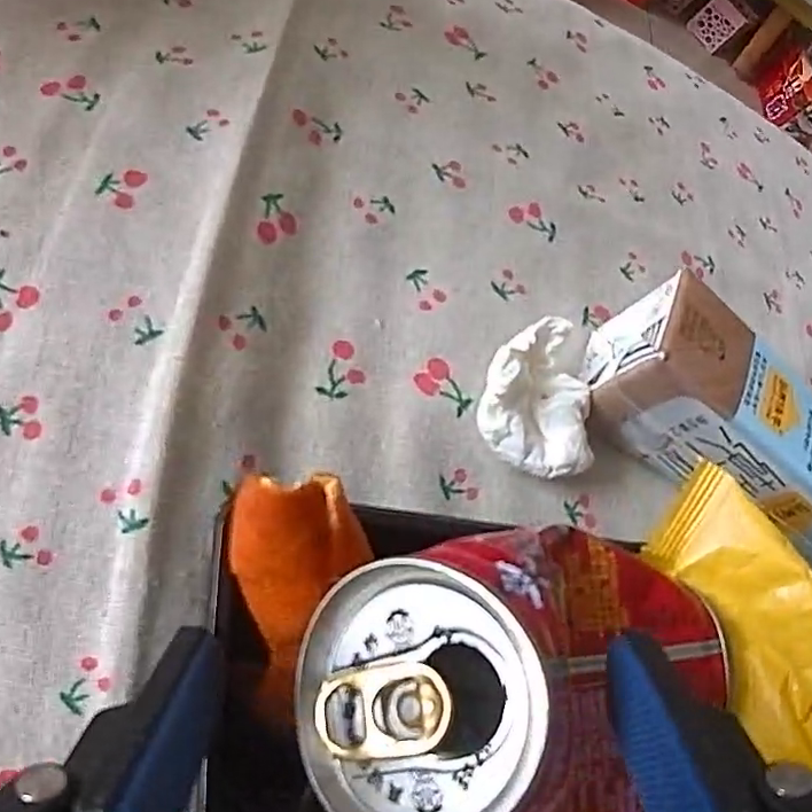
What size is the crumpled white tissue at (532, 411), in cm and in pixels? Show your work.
Actual size ≈ 4.1 cm
Edge pixels: (531, 325), (534, 476)
Apparent size = √((534 − 531)² + (476 − 325)²) = 151 px
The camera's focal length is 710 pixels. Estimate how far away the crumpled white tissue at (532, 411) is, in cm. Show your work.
Distance = focal length × actual size ÷ apparent size = 710 × 4.1 ÷ 151 = 19.3 cm
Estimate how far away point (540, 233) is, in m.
0.225
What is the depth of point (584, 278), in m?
0.227
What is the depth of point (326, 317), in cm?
18.4
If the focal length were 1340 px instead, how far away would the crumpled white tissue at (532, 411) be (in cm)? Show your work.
Distance = focal length × actual size ÷ apparent size = 1340 × 4.1 ÷ 151 = 36.4 cm
